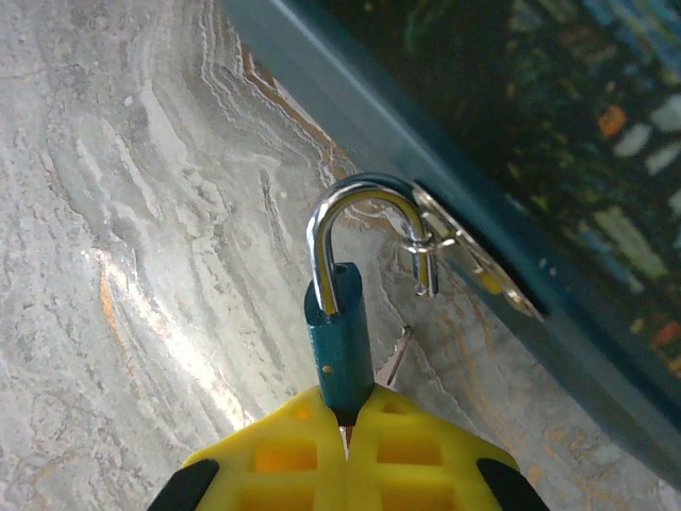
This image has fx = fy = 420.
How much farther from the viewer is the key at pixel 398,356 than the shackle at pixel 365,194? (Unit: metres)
0.043 m
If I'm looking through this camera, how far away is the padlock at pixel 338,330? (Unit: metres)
0.078 m
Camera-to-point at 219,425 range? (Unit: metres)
0.118 m
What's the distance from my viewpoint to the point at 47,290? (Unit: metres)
0.121 m
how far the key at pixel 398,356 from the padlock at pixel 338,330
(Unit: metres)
0.042 m
